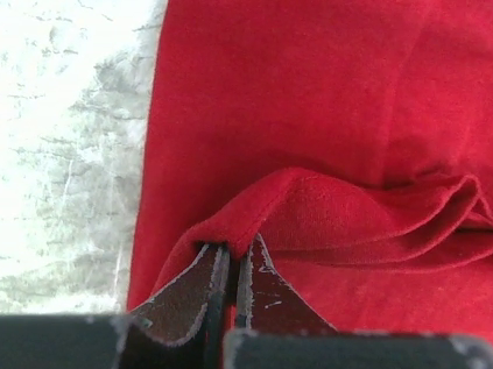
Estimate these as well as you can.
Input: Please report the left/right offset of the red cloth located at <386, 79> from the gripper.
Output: Roughly 5.8 cm right.
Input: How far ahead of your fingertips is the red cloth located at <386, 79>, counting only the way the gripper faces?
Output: Something like 7.5 cm.
